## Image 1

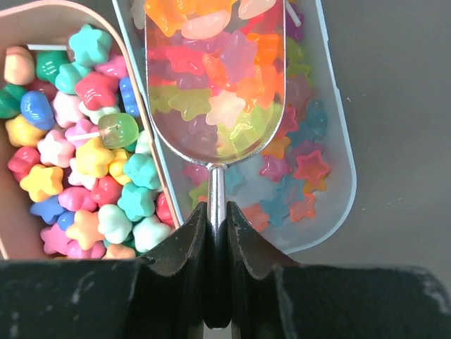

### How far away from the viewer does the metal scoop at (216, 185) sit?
Estimated at 10.7 centimetres.

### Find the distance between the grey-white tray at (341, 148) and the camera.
It's about 15.7 centimetres away.

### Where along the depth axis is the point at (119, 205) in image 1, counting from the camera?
It's about 16.6 centimetres away.

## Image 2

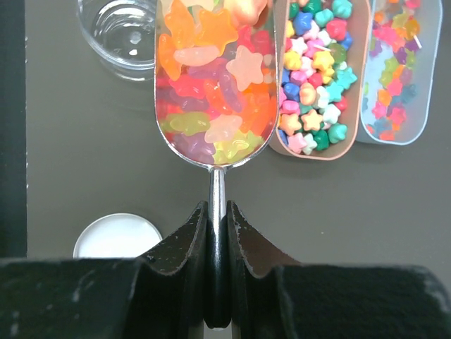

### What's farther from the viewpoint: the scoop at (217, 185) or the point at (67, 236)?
the point at (67, 236)

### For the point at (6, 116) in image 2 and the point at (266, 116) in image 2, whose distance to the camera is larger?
The point at (6, 116) in image 2 sits farther back.

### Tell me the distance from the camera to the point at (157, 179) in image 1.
The point at (157, 179) in image 1 sits about 15.9 centimetres away.

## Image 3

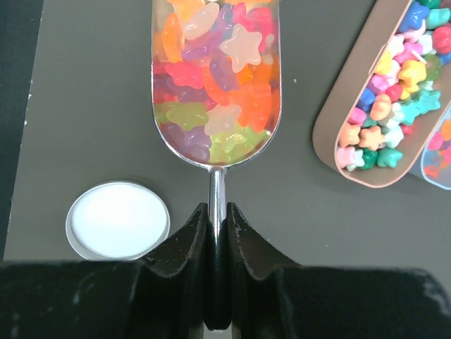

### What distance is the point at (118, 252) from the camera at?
Somewhere near 25.5 centimetres.

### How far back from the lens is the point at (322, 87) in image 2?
It's about 30.1 centimetres away.

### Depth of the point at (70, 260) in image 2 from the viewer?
3.5 centimetres.

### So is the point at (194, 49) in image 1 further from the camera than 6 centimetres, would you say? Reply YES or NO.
YES.

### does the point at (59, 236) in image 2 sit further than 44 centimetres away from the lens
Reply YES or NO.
NO.

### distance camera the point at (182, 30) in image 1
The depth is 10.0 centimetres.

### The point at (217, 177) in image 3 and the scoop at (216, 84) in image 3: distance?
About 3.6 centimetres apart.

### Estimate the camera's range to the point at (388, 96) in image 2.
The depth is 34.9 centimetres.

